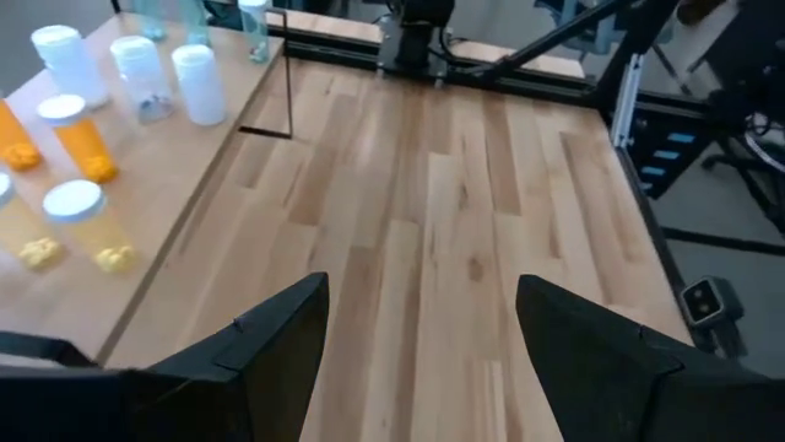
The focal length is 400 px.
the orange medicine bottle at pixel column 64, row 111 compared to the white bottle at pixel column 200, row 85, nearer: The orange medicine bottle
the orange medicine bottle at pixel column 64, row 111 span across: 1 inch
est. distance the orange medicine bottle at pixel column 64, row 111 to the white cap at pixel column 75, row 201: 3 inches
